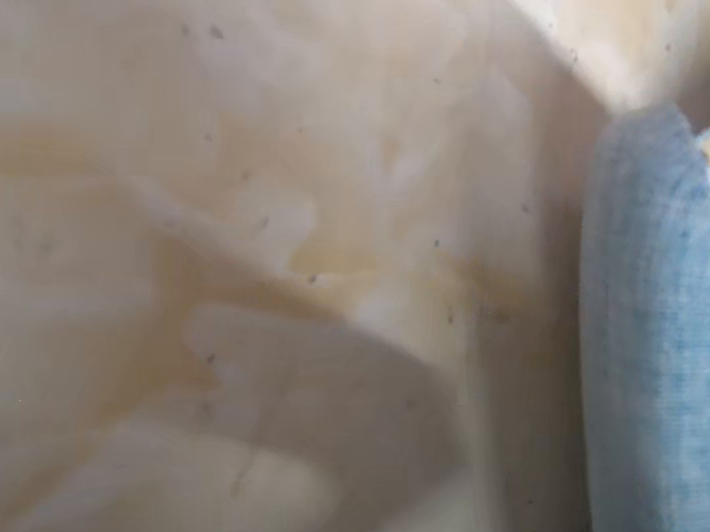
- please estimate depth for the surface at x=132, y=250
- Roughly 0.095m from the viewpoint.
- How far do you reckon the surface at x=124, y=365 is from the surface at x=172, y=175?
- Straight line: 0.023m.
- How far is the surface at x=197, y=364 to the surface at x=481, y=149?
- Straight line: 0.056m.
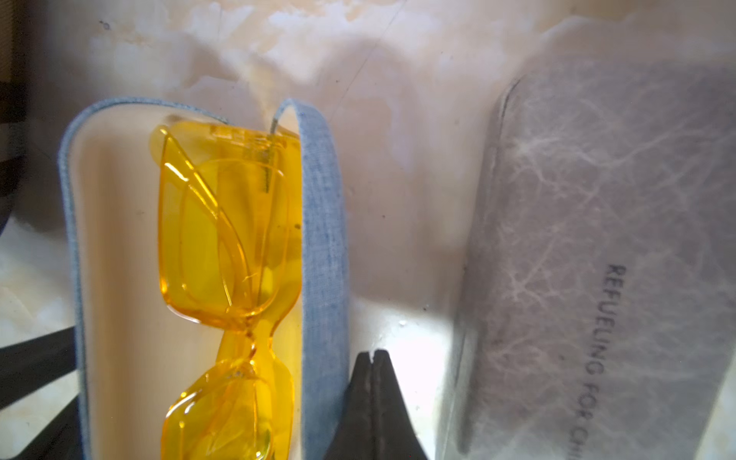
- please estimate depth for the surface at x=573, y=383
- Roughly 0.078m from the viewpoint.
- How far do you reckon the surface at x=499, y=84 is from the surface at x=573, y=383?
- Straight line: 0.100m.
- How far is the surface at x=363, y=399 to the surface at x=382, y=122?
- Straight line: 0.095m.
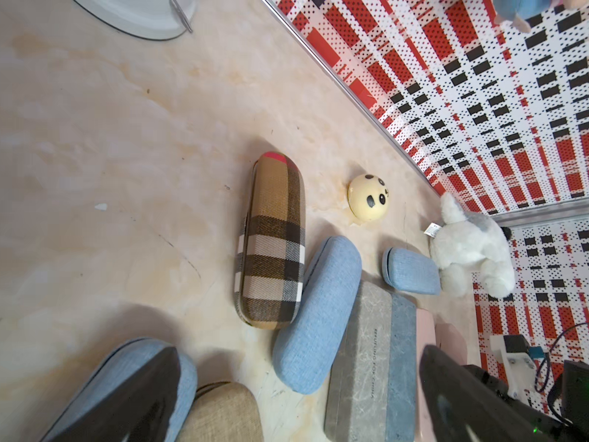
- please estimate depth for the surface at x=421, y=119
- Roughly 0.528m from the viewpoint.
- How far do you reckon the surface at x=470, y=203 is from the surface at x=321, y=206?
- Straight line: 0.611m.
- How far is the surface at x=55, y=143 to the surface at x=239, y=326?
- Straight line: 0.187m.
